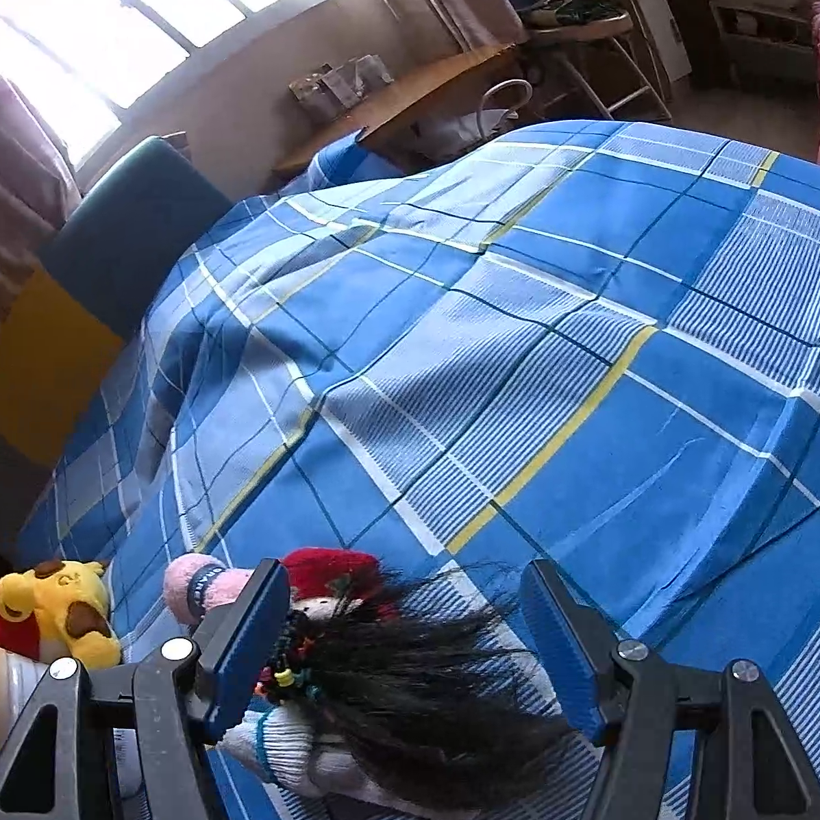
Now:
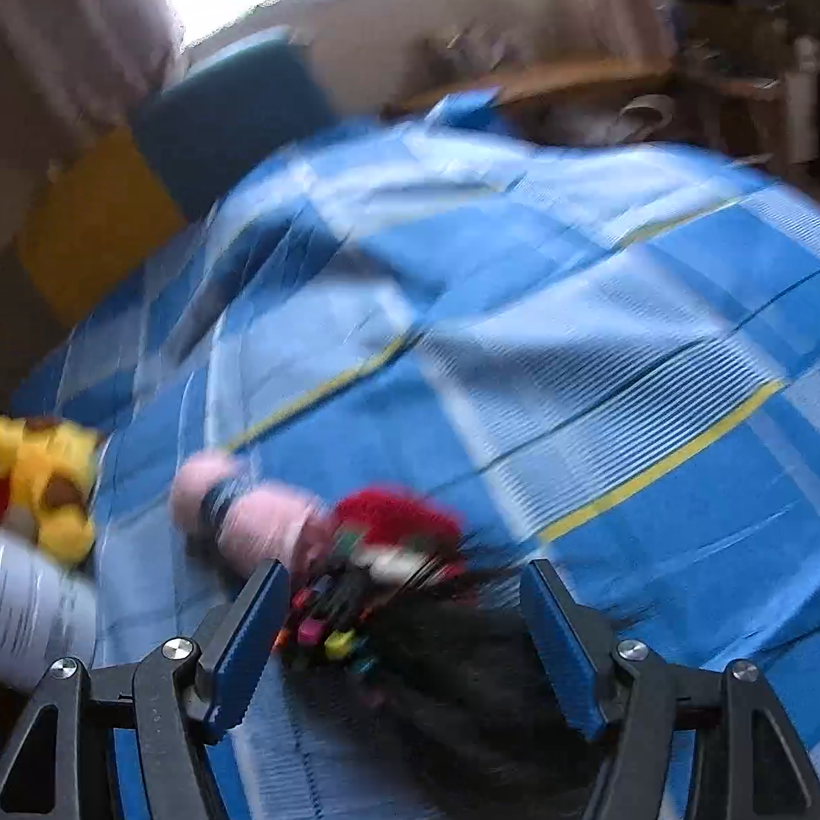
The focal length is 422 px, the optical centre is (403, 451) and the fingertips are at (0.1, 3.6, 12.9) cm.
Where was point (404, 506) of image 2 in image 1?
[327, 555]
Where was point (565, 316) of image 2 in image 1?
[441, 335]
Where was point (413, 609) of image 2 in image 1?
[345, 635]
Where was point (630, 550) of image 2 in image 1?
[533, 536]
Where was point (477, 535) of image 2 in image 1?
[393, 561]
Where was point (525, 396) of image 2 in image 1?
[419, 424]
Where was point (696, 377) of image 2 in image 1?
[569, 349]
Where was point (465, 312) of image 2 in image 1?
[359, 362]
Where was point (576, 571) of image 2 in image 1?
[486, 569]
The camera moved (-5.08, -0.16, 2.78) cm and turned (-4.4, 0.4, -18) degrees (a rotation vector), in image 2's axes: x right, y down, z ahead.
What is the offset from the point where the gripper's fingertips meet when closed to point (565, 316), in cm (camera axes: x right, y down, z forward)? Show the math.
Same point in image 1: (441, 335)
Lens distortion: too large to triangulate
Estimated depth ≈ 23.1 cm
Right of the camera ≈ 9.8 cm
Down from the camera ≈ -8.2 cm
From the fingertips = (right, down, depth) - fingertips = (9.8, -8.2, 23.1) - (0.1, 3.6, 12.9) = (9.7, -11.8, 10.2) cm
Would the fingertips close on that exact spot? no
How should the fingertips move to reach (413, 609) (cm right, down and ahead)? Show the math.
Same point in image 1: (345, 635)
Lens distortion: too large to triangulate
Estimated depth ≈ 13.5 cm
Right of the camera ≈ 0.3 cm
Down from the camera ≈ 5.3 cm
From the fingertips = (right, down, depth) - fingertips = (0.3, 5.3, 13.5) - (0.1, 3.6, 12.9) = (0.2, 1.7, 0.6) cm
Would the fingertips close on that exact spot? maybe
